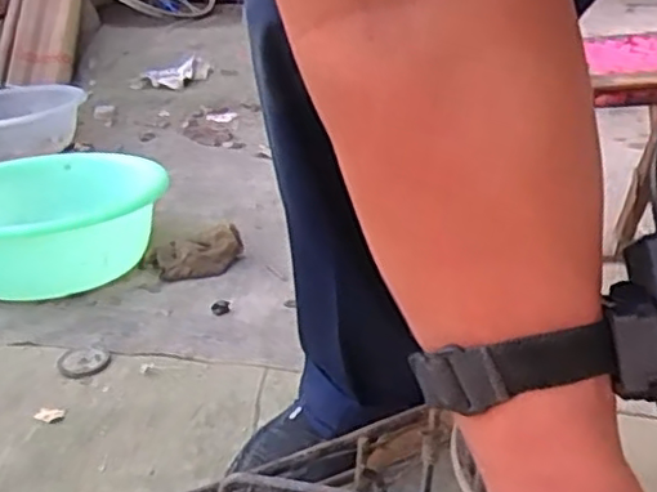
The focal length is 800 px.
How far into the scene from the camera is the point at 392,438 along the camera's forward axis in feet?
1.751

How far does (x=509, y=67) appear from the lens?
25.9 cm

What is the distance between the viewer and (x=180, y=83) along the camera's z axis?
6.818ft

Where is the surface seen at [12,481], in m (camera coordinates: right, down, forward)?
(-0.286, 0.213, 0.697)

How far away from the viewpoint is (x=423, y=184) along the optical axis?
269 millimetres

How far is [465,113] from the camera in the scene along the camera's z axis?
25.9cm

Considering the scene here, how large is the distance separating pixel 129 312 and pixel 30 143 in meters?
0.723

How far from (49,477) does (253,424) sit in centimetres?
20.7

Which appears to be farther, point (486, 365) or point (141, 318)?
point (141, 318)

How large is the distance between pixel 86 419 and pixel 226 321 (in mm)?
230

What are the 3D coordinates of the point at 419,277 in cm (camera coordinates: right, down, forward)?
(3.3, 1.2, 29.3)

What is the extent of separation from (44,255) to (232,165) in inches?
21.06

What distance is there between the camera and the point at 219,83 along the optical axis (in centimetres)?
205.8

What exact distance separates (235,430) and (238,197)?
64.7 centimetres

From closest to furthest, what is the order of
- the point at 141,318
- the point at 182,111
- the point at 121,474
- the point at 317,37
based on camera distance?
the point at 317,37 → the point at 121,474 → the point at 141,318 → the point at 182,111

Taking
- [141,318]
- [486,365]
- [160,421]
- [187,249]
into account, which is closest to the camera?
[486,365]

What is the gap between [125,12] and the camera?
2.386m

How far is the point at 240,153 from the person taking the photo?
5.268 feet

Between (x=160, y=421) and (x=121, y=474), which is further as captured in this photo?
(x=160, y=421)

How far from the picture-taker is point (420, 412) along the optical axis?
541mm

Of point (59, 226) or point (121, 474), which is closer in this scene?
point (121, 474)

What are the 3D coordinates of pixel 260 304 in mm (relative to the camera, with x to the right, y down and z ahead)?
(-86, 75, 1005)

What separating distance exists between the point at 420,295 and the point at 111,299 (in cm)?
82.0
